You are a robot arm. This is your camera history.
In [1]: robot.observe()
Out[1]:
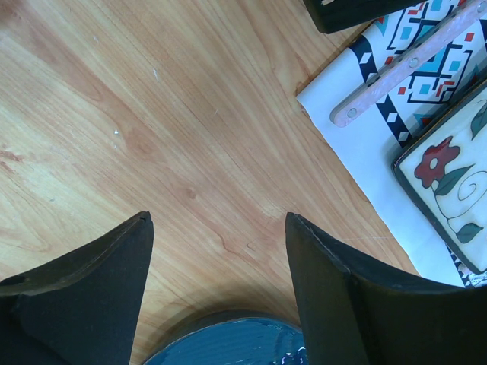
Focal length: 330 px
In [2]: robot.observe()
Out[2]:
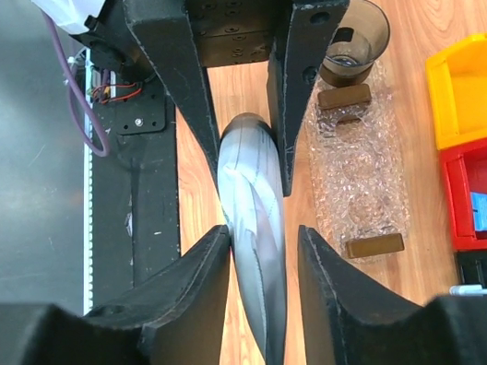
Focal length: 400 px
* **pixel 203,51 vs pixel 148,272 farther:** pixel 148,272
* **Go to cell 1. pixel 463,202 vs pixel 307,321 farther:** pixel 463,202
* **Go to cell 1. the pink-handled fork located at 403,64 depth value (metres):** 0.205
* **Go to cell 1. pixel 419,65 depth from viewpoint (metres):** 0.208
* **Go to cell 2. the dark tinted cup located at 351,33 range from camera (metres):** 0.478
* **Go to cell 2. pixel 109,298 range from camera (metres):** 0.516
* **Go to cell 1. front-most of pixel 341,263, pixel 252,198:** pixel 341,263
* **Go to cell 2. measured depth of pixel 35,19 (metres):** 0.617
